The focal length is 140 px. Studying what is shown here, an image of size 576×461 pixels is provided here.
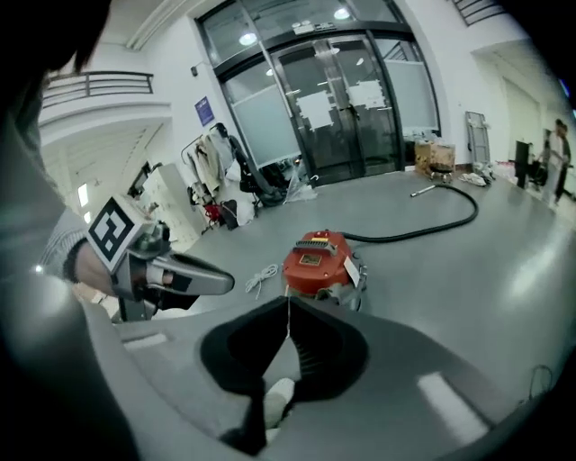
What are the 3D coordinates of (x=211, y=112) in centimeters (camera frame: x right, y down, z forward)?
(-123.9, -189.1, 159.9)

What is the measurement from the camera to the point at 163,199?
2.191 metres

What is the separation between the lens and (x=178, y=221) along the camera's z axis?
246.6 centimetres

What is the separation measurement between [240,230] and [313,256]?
163.1 cm

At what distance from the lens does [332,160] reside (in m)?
2.113

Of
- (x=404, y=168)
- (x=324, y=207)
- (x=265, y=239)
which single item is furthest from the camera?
(x=404, y=168)

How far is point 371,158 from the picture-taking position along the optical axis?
1972 millimetres

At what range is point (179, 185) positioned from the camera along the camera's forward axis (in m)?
2.286

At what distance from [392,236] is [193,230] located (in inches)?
128.09

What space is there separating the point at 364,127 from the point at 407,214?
1664mm

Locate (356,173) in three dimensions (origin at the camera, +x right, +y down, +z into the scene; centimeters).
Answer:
(119.7, -99.3, 215.2)

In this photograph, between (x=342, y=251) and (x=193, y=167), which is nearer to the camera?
(x=342, y=251)

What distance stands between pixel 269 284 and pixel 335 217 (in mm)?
933

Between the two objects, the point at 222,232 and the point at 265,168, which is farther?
the point at 265,168

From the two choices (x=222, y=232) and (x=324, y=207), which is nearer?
(x=324, y=207)

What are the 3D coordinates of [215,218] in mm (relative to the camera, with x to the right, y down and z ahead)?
(-1346, -205, 2308)

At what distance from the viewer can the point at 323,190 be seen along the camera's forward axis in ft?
7.089

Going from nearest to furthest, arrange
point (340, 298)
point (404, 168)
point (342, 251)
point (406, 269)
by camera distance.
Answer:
point (340, 298) → point (342, 251) → point (406, 269) → point (404, 168)

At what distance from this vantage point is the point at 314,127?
1.857 m

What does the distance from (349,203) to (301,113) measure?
5.314ft

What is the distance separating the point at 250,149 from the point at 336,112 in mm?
1575

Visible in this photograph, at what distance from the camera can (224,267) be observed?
1250 mm

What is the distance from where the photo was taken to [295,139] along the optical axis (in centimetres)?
201.4
